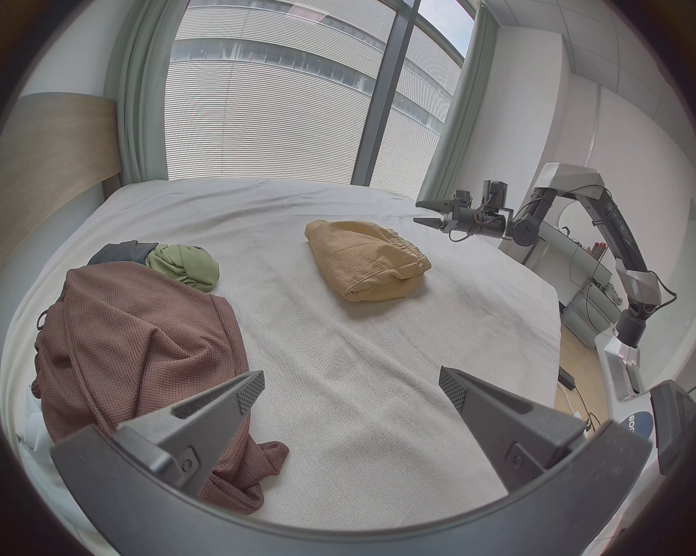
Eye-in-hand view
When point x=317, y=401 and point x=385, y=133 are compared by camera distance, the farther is point x=385, y=133.
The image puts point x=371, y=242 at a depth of fourteen inches.
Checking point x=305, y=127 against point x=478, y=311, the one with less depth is point x=478, y=311.
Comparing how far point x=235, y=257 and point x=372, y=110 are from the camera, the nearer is point x=235, y=257.
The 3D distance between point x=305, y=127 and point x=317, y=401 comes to fifty-six inches.
